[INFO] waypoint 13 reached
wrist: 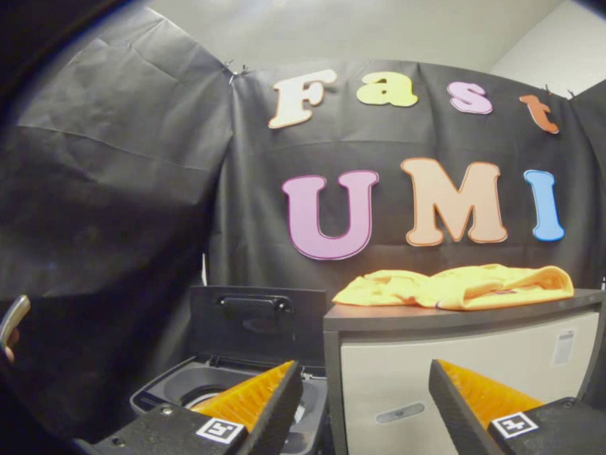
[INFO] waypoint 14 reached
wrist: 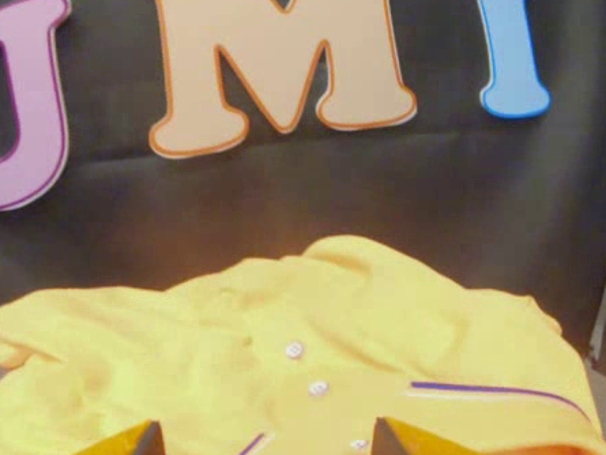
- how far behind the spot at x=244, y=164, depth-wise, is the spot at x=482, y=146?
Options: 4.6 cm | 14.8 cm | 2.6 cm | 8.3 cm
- 8.3 cm
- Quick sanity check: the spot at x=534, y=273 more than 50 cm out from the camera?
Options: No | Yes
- Yes
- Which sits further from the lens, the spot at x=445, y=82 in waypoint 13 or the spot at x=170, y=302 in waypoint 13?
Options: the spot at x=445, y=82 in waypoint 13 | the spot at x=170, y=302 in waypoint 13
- the spot at x=445, y=82 in waypoint 13
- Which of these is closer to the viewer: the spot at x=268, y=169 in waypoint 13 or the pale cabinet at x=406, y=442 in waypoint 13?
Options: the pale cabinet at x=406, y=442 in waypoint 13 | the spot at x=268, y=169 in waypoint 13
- the pale cabinet at x=406, y=442 in waypoint 13
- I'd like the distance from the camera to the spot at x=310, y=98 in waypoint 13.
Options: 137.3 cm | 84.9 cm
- 84.9 cm
